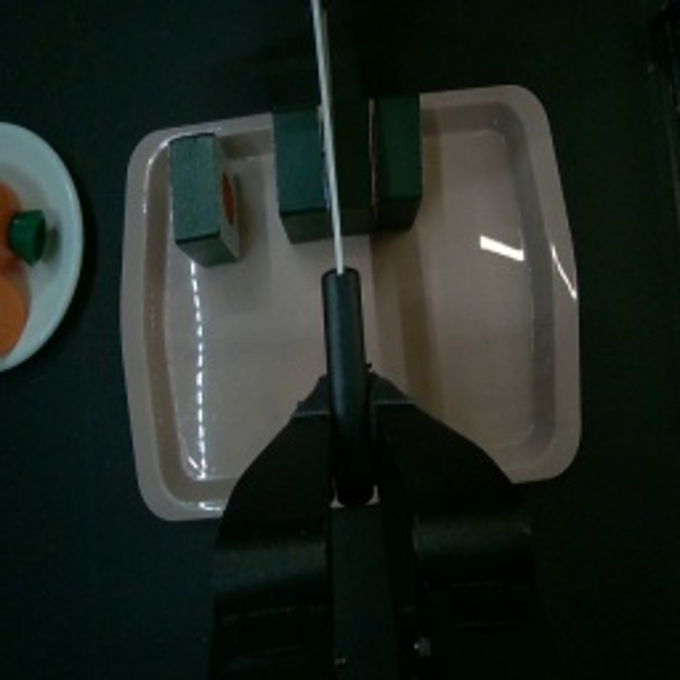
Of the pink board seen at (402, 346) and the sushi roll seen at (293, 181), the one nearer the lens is the sushi roll.
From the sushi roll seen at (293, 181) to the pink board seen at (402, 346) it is 7.7 centimetres.
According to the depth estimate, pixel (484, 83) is 20.4 centimetres from the camera.
